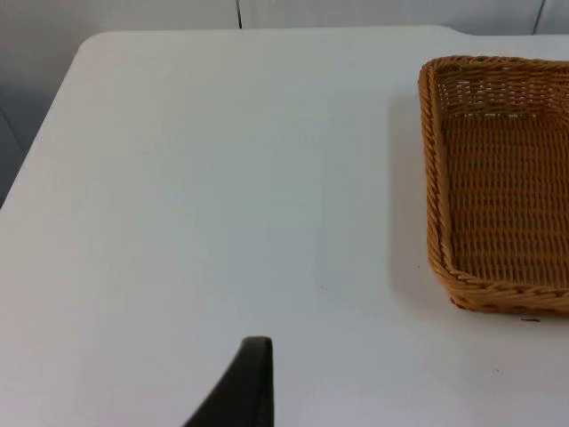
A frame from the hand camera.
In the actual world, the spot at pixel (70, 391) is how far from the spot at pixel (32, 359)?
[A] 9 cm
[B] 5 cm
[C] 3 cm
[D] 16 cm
[B] 5 cm
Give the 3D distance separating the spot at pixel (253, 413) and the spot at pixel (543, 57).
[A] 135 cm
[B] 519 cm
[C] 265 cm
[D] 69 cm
[D] 69 cm
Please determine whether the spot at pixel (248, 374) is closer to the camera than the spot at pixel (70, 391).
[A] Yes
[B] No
[A] Yes
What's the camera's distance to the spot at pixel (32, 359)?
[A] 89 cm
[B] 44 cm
[B] 44 cm
